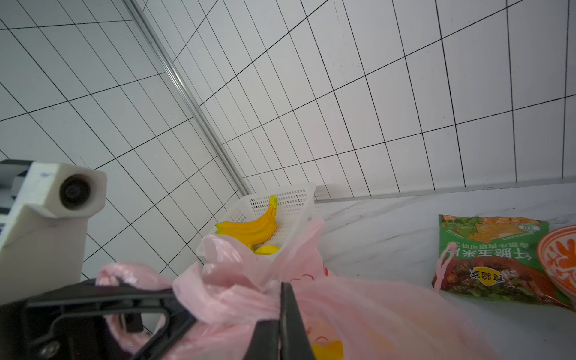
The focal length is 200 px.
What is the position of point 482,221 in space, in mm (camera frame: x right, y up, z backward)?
(348, -67, -344)

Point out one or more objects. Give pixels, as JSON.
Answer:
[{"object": "bag", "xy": [374, 312]}]

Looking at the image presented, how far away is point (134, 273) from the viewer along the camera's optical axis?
0.363ft

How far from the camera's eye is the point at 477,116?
0.40 metres

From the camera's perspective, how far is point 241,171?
873 millimetres

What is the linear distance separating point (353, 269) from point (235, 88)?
0.59 metres

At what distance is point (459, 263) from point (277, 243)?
1.380 feet

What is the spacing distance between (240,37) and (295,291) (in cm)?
63.0

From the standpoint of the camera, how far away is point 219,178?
2.815 ft

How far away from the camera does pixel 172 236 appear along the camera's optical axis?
0.69m

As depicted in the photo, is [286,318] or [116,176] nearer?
[286,318]

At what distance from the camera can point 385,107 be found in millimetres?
472

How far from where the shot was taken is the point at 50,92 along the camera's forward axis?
20.70 inches

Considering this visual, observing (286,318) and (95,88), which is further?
(95,88)

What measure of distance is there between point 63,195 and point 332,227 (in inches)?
20.68

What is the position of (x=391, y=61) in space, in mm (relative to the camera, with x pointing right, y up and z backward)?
(234, 230, -422)

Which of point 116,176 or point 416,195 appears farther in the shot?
point 116,176

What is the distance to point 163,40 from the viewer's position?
0.71 m
